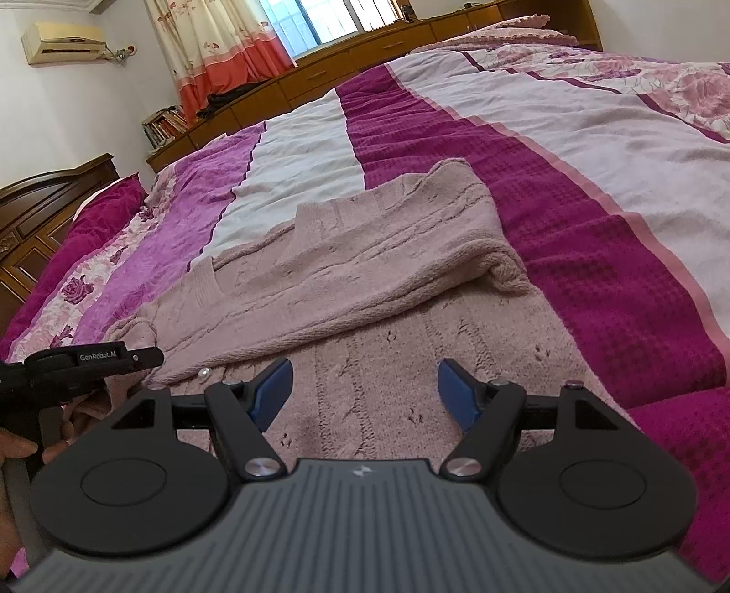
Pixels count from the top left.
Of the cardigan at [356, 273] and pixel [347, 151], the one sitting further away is pixel [347, 151].
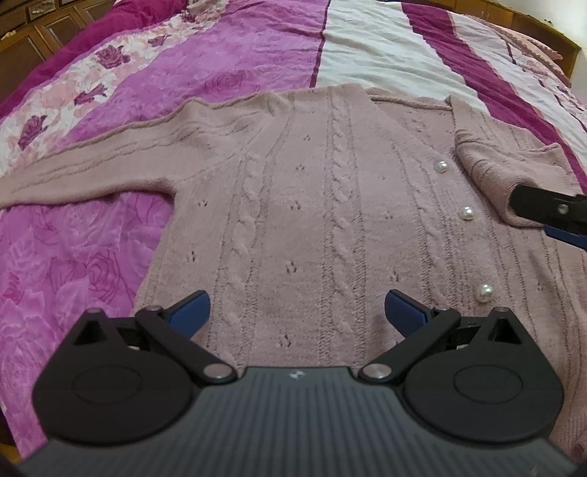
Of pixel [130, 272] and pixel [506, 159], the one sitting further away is pixel [506, 159].
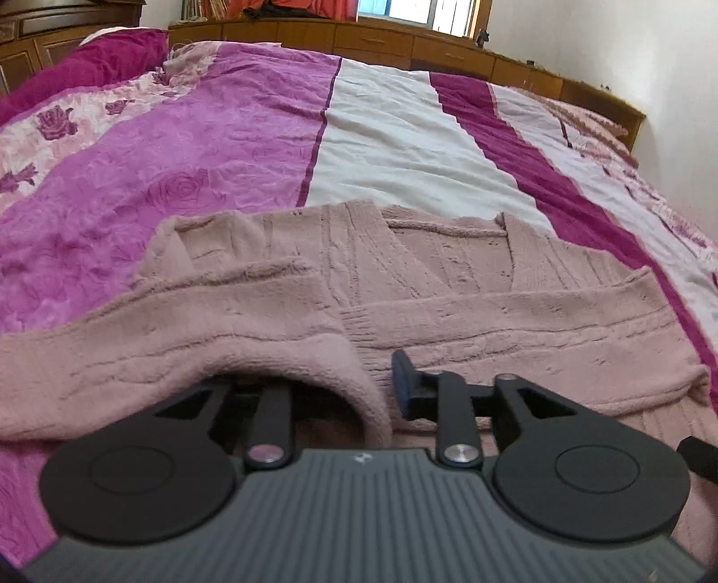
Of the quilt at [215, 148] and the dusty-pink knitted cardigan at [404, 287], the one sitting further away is the quilt.
